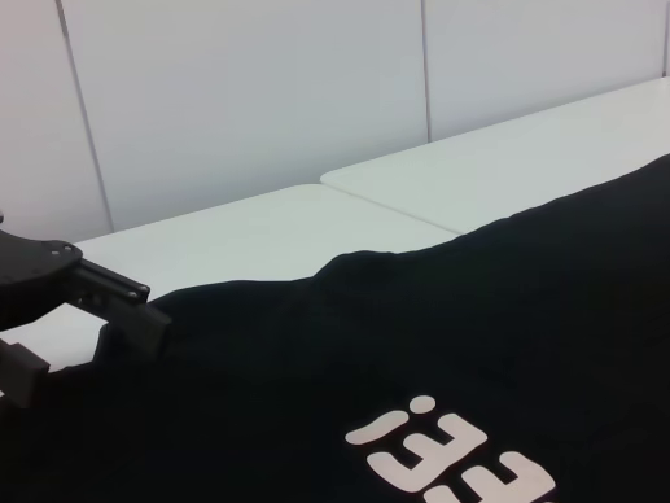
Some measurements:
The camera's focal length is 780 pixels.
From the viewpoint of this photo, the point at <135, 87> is 0.78 m away.
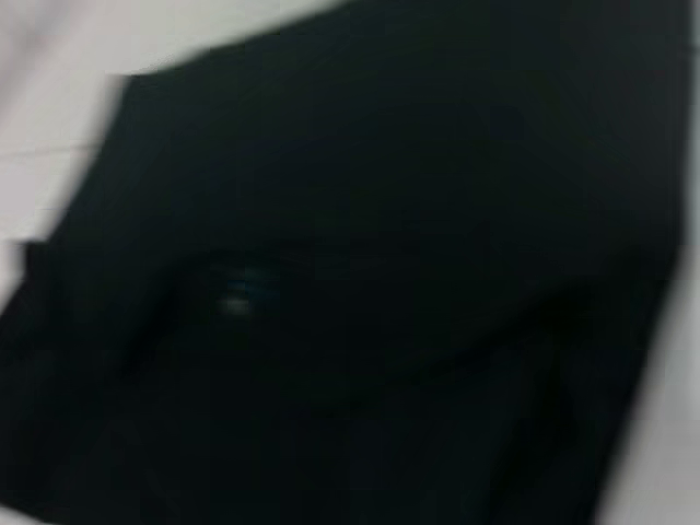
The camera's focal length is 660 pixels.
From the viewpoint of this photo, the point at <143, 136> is 0.60 m away.
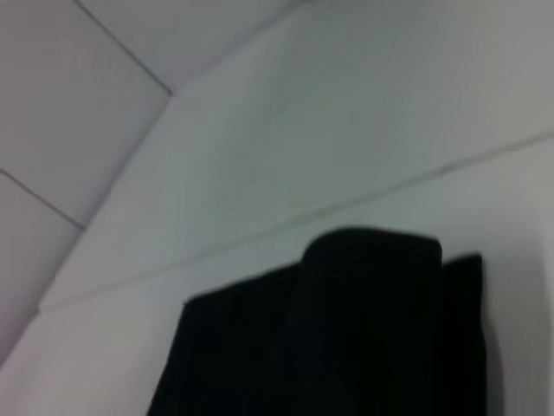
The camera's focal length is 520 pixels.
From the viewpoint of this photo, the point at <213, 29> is 1.02 m away.
